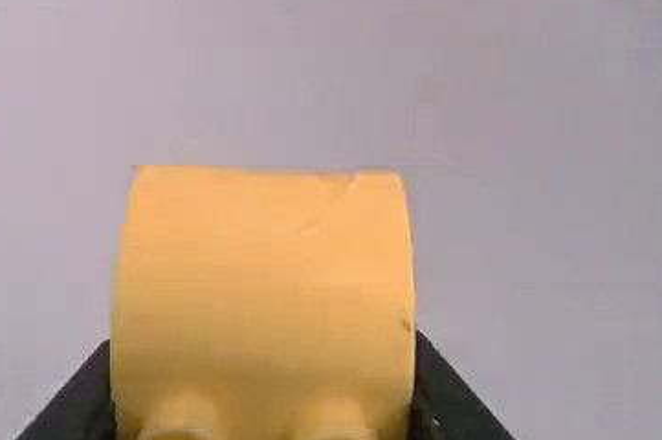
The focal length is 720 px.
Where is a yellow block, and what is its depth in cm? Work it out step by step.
Location: (264, 316)
Endpoints: (112, 356), (413, 356)
Apparent size = 413 - 112 = 301 px
True size ≈ 3.4 cm
Distance from the camera = focal length × true size / apparent size = 720 × 3.4 / 301 = 8.1 cm
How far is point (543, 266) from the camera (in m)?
0.34
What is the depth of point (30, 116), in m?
0.33
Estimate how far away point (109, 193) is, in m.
0.32
